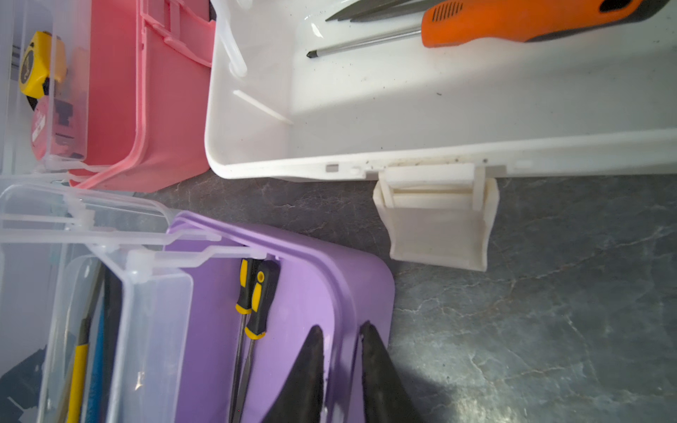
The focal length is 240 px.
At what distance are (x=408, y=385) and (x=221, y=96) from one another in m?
0.21

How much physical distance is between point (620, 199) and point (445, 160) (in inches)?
4.12

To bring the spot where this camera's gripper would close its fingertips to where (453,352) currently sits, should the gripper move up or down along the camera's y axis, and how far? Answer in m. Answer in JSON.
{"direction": "down", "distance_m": 0.032}

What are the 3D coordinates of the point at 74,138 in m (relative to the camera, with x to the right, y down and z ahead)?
(-0.252, -0.060, 0.225)

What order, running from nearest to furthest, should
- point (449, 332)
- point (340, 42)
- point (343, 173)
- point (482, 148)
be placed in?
point (482, 148) → point (343, 173) → point (449, 332) → point (340, 42)

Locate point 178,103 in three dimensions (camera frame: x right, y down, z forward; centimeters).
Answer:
(-15.2, -9.0, 22.3)

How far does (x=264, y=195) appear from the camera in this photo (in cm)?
21.9

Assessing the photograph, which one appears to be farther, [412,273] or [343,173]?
[412,273]

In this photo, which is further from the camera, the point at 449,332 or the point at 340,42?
the point at 340,42

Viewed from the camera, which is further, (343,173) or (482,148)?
(343,173)

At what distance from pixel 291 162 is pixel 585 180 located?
0.15m

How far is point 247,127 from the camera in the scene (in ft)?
0.53

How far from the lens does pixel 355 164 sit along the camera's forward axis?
10.1cm

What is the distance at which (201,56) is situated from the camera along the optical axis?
0.25 metres

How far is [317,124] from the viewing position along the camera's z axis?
19.6 centimetres

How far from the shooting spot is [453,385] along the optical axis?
0.14 metres

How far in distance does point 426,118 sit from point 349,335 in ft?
0.44

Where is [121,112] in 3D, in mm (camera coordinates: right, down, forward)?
(-249, -100, 271)

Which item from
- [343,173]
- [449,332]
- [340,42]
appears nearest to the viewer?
[343,173]

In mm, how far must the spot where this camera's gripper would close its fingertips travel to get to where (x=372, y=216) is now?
92

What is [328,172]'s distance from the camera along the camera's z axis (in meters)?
0.11

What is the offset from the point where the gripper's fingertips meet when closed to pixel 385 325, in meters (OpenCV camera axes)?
(0.028, 0.017, 0.050)

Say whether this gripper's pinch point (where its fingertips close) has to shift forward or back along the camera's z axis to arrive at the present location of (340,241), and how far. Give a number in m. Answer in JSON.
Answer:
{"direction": "forward", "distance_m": 0.088}

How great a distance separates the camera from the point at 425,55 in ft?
0.53

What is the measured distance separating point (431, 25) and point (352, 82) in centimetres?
6.2

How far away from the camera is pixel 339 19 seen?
0.19 m

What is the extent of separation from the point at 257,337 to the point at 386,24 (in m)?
0.24
